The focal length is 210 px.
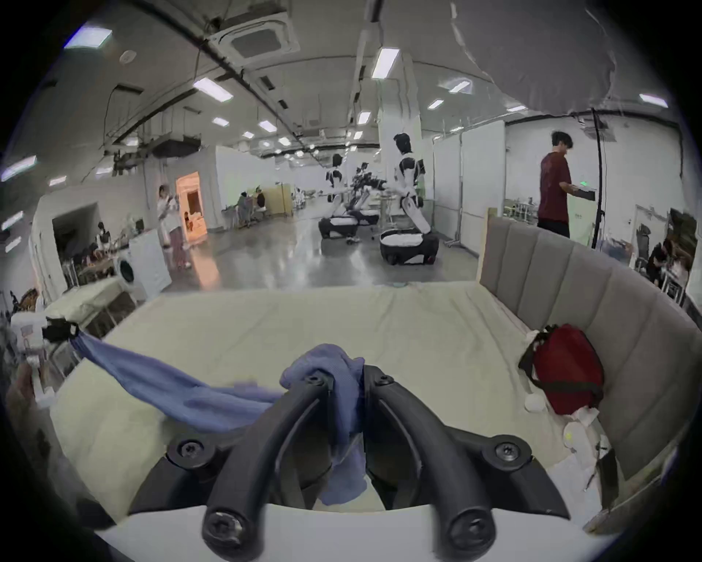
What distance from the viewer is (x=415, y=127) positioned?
268.8 centimetres

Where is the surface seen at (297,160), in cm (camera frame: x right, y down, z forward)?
(-201.2, -455.3, 679.0)

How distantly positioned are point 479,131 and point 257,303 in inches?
121.51

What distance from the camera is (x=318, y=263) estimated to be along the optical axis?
8.956ft

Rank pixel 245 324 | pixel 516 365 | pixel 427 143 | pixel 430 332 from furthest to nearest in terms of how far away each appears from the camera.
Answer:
1. pixel 427 143
2. pixel 245 324
3. pixel 430 332
4. pixel 516 365

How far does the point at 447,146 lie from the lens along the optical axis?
2.755 m

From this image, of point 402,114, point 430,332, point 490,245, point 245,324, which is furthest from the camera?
point 402,114

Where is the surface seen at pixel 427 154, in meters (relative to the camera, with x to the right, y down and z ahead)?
(1.567, -2.576, 3.532)

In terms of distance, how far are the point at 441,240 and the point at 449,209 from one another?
56.5cm

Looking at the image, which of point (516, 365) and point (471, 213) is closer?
point (516, 365)

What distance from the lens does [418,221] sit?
2.339m

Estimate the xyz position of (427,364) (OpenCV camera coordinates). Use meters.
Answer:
(0.215, 0.233, 0.523)

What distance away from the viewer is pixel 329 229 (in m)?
3.663

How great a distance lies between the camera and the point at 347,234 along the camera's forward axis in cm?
371.9

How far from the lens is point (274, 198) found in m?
6.796

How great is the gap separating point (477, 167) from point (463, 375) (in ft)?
9.278

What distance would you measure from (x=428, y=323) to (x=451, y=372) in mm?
232

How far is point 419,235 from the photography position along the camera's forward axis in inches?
92.72

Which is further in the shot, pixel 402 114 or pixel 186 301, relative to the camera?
pixel 402 114

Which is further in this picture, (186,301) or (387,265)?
(387,265)

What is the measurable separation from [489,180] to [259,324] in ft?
9.186

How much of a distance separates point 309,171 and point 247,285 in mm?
6147

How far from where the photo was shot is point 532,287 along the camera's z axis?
0.560 meters
